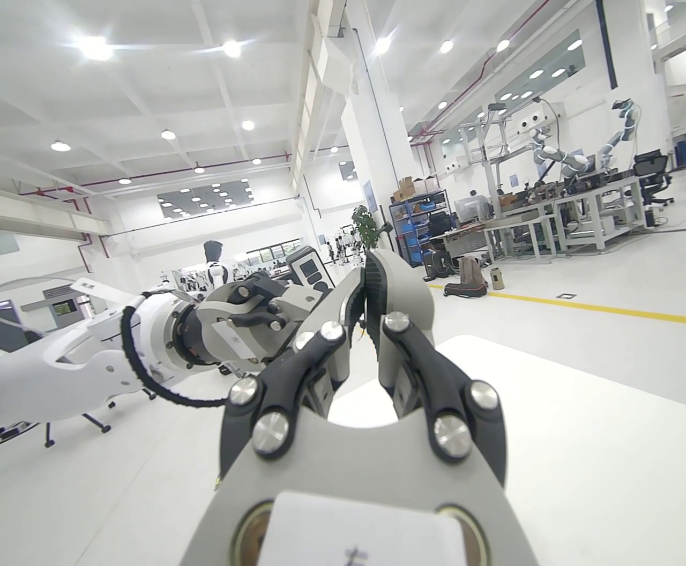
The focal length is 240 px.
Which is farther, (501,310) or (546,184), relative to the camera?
(546,184)

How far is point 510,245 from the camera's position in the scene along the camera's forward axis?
3.884m

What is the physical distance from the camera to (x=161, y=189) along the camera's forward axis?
611.4cm

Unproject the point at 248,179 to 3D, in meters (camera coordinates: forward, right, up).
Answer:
(6.551, -3.178, 2.361)

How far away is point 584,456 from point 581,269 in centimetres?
310.9

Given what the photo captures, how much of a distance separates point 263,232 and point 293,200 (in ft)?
3.993

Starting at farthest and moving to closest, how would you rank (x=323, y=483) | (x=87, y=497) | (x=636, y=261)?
(x=636, y=261) → (x=87, y=497) → (x=323, y=483)

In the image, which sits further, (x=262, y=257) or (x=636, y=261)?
(x=262, y=257)

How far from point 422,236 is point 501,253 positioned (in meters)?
1.376

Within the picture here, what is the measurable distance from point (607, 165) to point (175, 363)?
4629mm

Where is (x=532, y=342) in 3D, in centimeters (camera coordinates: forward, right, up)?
(167.6, 118.8, -54.4)

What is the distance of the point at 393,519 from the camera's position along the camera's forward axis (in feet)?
0.153

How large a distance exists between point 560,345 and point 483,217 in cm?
296.2

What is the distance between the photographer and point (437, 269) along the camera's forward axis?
4048 millimetres

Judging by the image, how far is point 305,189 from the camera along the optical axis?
660.3 centimetres

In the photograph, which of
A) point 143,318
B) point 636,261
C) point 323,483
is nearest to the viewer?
point 323,483

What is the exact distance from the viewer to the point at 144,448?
1.843 meters

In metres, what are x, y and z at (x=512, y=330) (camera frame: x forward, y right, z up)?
(1.894, 1.182, -0.521)

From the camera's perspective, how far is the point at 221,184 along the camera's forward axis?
6408mm

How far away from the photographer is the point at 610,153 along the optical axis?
319.4 centimetres

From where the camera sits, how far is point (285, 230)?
659.0 cm

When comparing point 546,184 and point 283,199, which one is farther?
point 283,199

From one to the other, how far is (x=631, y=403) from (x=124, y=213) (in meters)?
8.556
